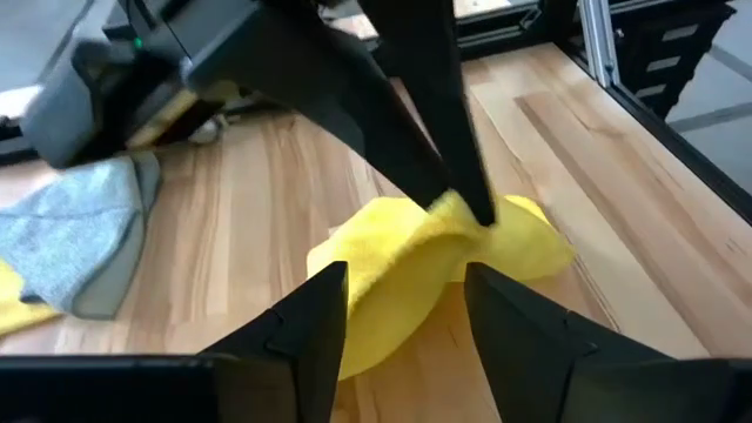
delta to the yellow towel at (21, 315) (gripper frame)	11.6 inches to the left, then 4.8 inches down, then 6.2 inches forward
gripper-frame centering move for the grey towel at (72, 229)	11.2 inches to the left, then 2.8 inches down
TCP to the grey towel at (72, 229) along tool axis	8.4 inches
